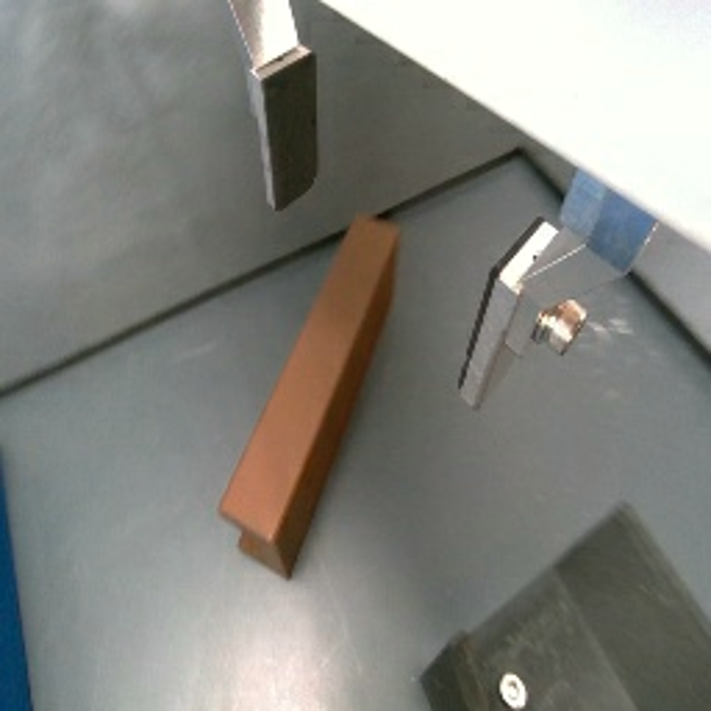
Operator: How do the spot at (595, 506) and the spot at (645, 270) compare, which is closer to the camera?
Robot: the spot at (595, 506)
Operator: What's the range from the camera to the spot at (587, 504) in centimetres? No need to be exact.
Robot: 23 centimeters
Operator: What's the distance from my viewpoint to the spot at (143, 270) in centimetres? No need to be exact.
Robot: 27 centimeters
